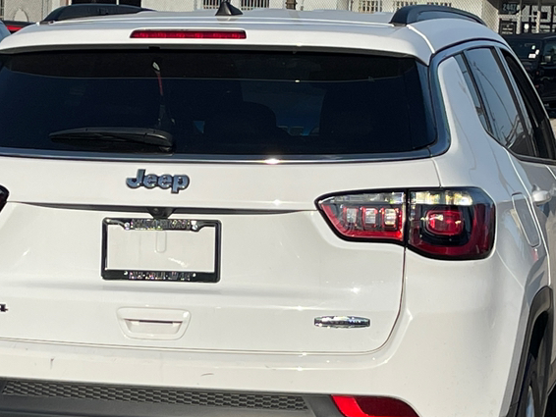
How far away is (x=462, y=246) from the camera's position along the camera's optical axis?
142 inches

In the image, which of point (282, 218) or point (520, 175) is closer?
point (282, 218)

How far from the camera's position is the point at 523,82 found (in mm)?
5504

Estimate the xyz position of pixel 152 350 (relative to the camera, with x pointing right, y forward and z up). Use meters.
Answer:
(-0.34, 3.61, -0.38)

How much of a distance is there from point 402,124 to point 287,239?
0.46 metres

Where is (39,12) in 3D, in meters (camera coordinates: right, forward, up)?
(-8.58, 48.89, 7.08)

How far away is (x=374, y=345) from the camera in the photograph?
3.55 m

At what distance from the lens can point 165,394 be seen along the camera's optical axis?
360 centimetres

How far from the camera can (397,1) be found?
4377 cm

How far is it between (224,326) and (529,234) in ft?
3.67

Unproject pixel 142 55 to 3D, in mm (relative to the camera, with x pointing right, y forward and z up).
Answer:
(-391, 3930, 443)

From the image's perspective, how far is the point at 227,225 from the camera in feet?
11.8

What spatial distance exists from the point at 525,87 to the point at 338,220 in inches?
84.9

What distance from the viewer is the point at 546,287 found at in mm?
4349

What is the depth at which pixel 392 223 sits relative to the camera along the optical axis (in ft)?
11.7

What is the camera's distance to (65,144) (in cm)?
379

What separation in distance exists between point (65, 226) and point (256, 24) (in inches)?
33.4

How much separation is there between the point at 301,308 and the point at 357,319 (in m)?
0.15

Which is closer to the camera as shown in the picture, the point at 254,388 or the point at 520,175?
the point at 254,388

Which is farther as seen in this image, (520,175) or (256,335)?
(520,175)

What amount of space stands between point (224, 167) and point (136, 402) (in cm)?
67
